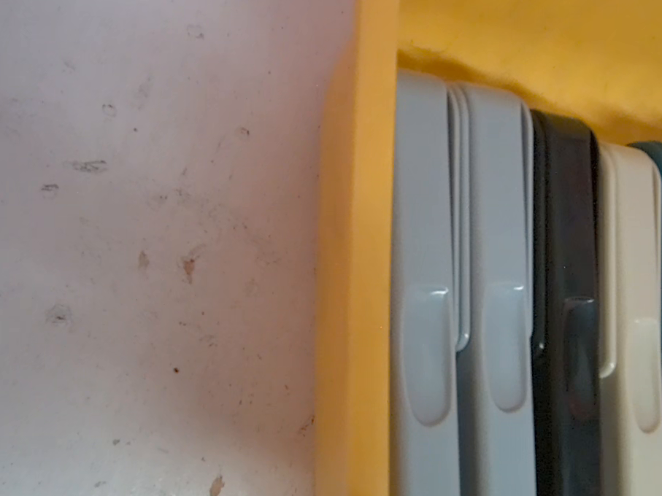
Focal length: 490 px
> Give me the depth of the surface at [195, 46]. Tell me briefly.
The surface at [195, 46] is at a depth of 5.9 inches.
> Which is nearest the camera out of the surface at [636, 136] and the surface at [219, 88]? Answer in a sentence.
Of the surface at [636, 136] and the surface at [219, 88], the shallower in depth is the surface at [219, 88].
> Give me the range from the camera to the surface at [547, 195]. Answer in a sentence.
Relative to the camera, the surface at [547, 195] sits at a depth of 5.7 inches.
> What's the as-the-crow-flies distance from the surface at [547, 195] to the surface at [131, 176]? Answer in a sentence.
The distance of the surface at [547, 195] from the surface at [131, 176] is about 4.7 inches.
